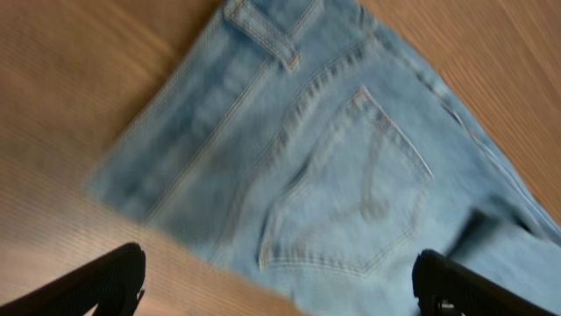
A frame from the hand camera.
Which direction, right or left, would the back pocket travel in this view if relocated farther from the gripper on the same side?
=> Right
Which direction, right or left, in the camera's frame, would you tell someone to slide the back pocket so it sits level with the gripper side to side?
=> Left
